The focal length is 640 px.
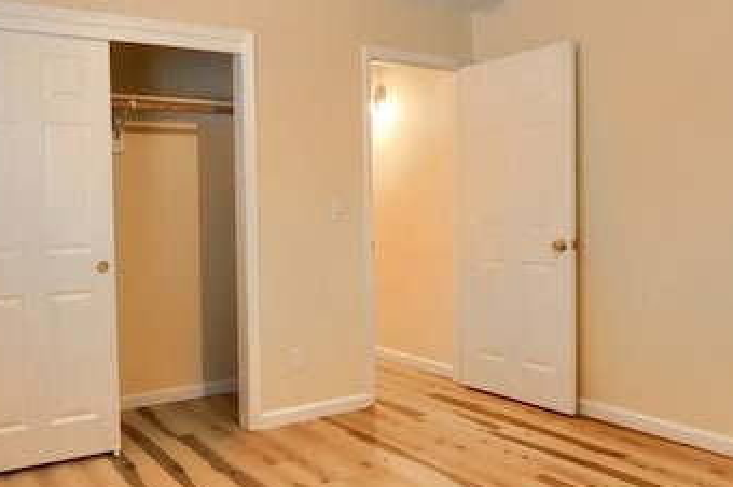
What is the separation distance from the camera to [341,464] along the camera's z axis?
3.04 m

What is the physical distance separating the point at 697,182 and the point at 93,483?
10.4 feet

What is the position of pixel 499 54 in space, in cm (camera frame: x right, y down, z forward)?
(80, -119, 427)

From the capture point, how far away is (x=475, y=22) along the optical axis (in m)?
4.40

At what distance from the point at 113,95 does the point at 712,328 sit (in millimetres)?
3301

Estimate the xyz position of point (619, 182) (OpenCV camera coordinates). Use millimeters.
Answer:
(1316, -333, 3772)

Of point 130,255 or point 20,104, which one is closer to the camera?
point 20,104

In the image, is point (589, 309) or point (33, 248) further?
point (589, 309)

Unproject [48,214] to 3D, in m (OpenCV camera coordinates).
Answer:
(-1.47, -0.13, 2.76)

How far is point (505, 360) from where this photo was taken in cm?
418

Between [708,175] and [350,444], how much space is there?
216 centimetres

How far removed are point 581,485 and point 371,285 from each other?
4.96 ft

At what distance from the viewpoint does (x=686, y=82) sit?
349 centimetres

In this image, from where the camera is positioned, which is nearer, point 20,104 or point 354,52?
point 20,104

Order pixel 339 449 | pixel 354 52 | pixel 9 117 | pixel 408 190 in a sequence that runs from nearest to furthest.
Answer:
pixel 9 117
pixel 339 449
pixel 354 52
pixel 408 190

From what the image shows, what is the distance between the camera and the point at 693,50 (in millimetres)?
3454

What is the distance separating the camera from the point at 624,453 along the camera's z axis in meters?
3.35

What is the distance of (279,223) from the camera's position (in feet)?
11.6

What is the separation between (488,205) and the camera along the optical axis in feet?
13.8

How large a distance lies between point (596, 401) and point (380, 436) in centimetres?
127

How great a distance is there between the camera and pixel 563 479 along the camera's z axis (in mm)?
2998

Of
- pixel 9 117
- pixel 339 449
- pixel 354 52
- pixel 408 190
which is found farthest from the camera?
pixel 408 190

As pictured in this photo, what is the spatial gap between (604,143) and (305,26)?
1.76m
